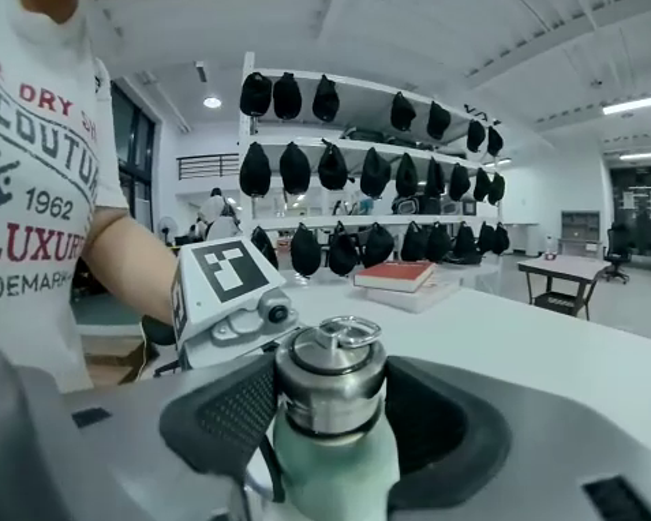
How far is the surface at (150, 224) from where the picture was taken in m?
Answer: 4.61
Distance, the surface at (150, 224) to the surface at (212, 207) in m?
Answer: 3.11
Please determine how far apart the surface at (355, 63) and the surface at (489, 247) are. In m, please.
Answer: 2.32
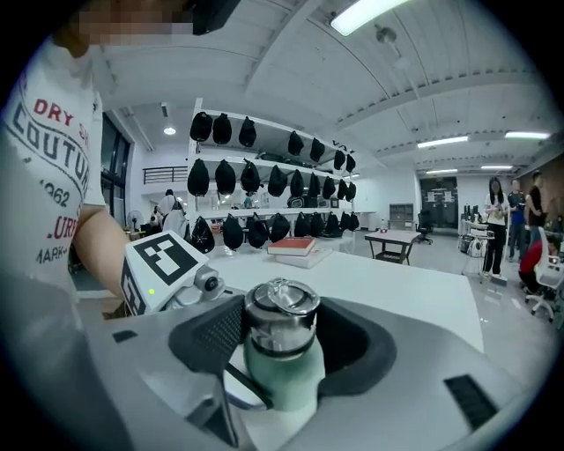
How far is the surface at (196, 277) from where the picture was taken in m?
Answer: 0.12
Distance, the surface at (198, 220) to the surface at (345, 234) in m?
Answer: 1.90
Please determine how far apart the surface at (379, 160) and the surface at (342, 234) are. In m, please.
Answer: 3.44
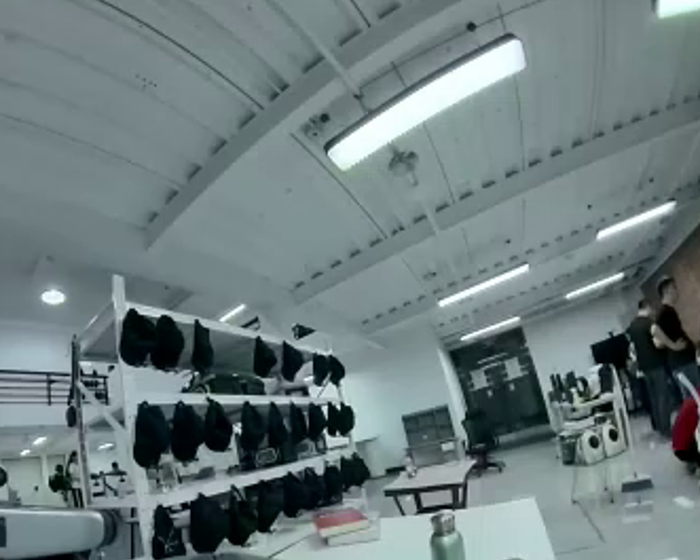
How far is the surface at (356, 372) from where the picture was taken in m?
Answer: 5.68
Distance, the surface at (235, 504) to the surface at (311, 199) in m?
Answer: 2.24
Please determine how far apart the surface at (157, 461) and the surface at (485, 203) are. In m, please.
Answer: 3.33
